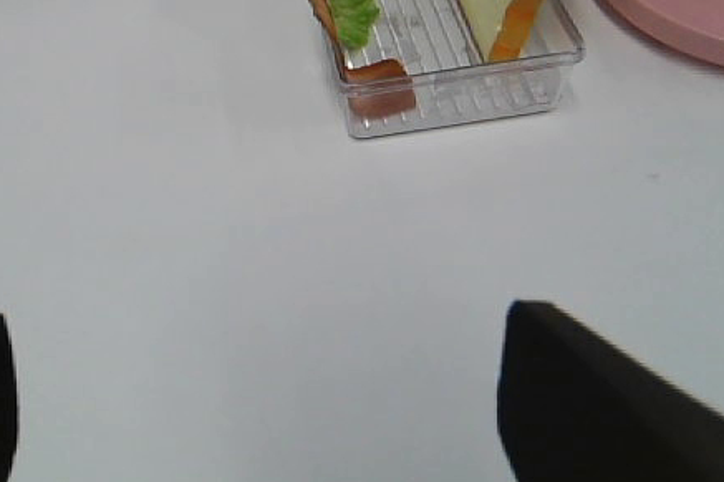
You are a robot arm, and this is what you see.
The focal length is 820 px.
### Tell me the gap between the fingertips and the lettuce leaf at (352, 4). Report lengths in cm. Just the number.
42.0

